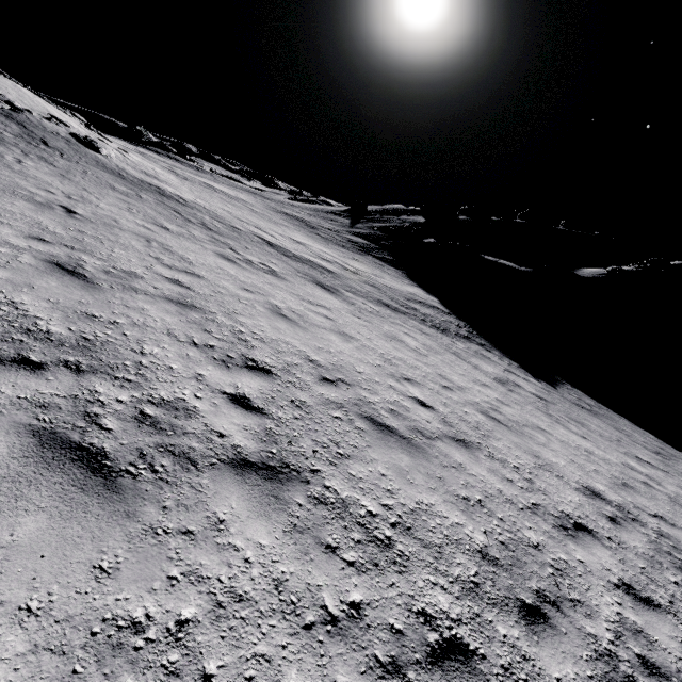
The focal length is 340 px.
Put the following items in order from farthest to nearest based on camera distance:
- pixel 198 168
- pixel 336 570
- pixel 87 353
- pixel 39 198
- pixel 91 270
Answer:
pixel 198 168 > pixel 39 198 > pixel 91 270 > pixel 87 353 > pixel 336 570

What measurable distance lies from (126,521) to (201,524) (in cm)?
56

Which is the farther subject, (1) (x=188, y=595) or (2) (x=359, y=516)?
(2) (x=359, y=516)

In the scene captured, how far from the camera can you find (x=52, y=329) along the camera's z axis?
4.20m

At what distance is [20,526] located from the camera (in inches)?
89.6

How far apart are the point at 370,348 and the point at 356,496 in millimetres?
5501

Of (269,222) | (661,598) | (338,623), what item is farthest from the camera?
(269,222)

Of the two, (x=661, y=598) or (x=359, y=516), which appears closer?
(x=359, y=516)

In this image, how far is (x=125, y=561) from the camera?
2.37 meters

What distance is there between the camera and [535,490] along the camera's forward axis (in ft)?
19.8

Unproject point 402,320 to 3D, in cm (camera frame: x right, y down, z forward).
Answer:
(271, -92, 1510)

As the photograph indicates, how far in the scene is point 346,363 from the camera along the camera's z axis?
7.47 m

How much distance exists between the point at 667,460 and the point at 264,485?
50.8ft

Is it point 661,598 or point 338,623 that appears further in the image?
point 661,598

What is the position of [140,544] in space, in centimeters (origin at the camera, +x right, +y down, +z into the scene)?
(-147, 149, 250)

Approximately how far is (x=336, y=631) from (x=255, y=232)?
19.5m

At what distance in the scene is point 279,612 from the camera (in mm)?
2508

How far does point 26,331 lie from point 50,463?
210 centimetres

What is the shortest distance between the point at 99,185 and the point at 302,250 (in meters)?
10.9

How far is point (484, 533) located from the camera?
4.36 m

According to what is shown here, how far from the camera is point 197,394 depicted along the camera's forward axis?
431 centimetres

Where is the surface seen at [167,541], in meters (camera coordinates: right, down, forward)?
(-1.32, 1.53, 2.60)

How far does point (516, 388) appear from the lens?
12.7 meters
